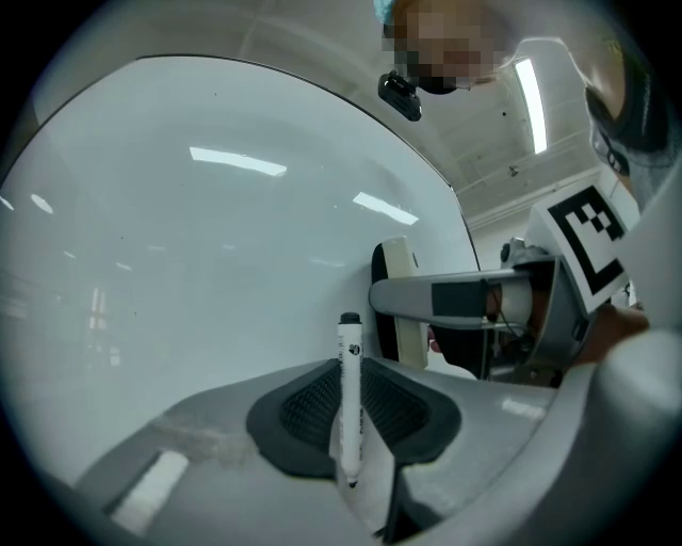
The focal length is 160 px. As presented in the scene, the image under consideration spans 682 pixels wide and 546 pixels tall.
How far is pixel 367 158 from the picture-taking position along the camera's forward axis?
250 mm

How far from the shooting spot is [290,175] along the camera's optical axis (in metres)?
0.16

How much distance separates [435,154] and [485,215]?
1455 millimetres

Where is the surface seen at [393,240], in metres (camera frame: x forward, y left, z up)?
(0.131, -0.043, 0.029)

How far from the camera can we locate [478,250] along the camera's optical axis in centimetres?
247.0

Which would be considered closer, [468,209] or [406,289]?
[406,289]

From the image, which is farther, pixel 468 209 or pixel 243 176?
pixel 468 209

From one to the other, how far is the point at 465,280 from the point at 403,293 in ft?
0.13

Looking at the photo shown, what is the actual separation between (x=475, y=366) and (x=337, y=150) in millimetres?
317

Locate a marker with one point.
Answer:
(348,396)

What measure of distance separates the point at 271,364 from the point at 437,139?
3.08m

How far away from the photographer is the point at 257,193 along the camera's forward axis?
0.431 feet

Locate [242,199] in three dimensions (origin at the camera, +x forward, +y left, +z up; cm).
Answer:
(12.1, 8.8, 6.6)

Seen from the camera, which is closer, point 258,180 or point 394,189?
point 258,180

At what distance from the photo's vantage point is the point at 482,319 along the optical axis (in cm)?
7.3

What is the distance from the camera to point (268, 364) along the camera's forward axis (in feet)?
0.34

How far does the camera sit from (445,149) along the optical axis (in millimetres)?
1890

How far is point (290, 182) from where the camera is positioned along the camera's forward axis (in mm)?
156
